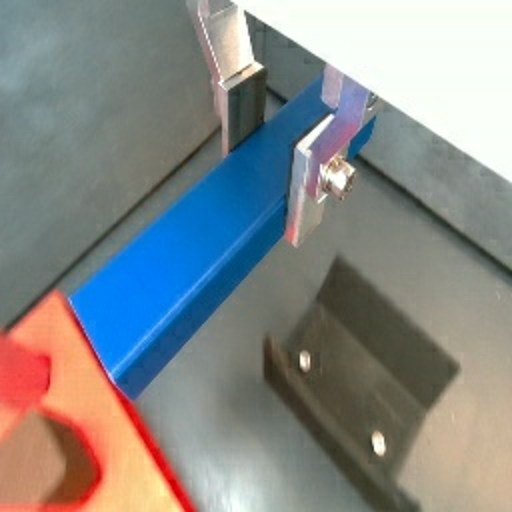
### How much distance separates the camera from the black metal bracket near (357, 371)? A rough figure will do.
It's 0.28 meters away.

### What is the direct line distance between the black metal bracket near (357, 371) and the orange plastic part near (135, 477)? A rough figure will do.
Estimated: 0.19 meters.

